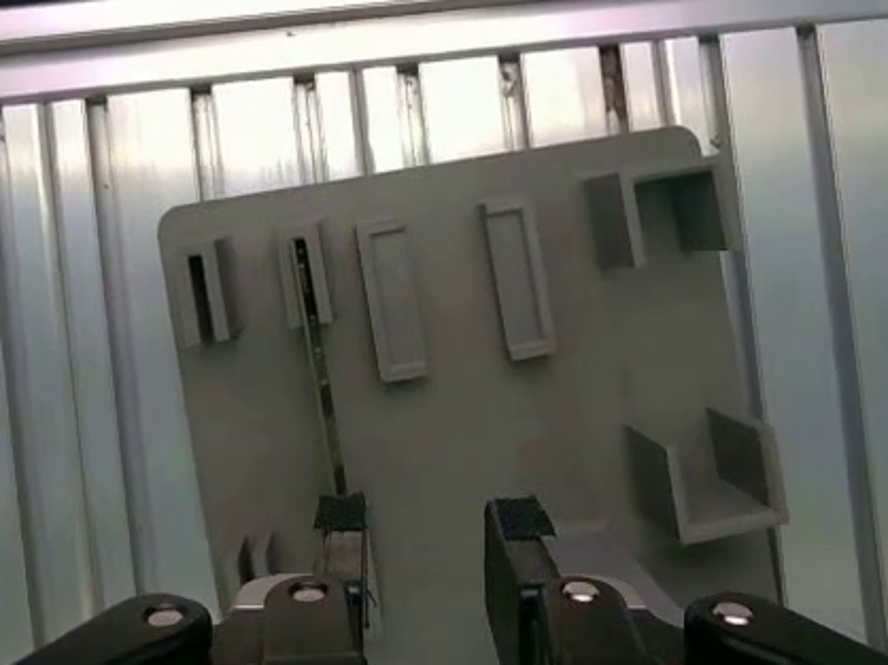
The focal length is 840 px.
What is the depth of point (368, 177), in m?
0.316
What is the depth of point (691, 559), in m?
0.316
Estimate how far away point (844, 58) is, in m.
0.332
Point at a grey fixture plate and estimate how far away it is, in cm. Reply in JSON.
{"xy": [527, 400], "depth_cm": 31.5}
